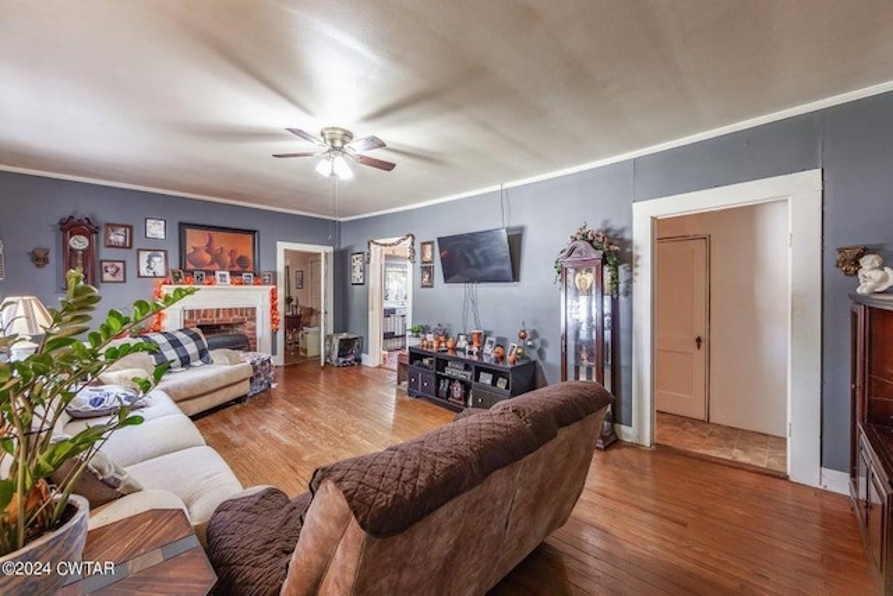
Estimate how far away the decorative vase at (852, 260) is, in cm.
236.5
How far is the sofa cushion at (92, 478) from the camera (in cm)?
152.5
